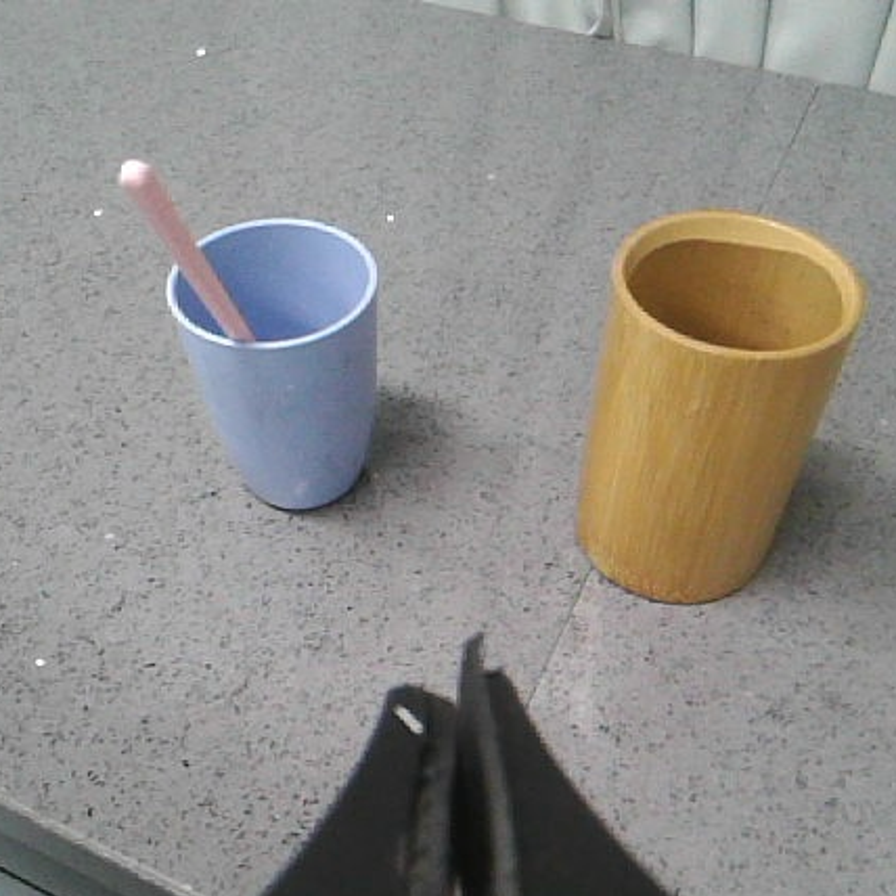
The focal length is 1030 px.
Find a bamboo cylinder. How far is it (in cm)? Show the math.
Pixel: (735, 312)
Edge pixels: (619, 583), (765, 218)
Size in pixels = sqrt((765 - 619)^2 + (583 - 218)^2) = 393 px
Physical size ≈ 14.9 cm
Depth = focal length * physical size / size in pixels = 1030 * 14.9 / 393 = 39.1 cm
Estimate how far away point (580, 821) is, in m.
0.083
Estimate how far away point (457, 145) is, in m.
0.654
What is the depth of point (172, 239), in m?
0.292
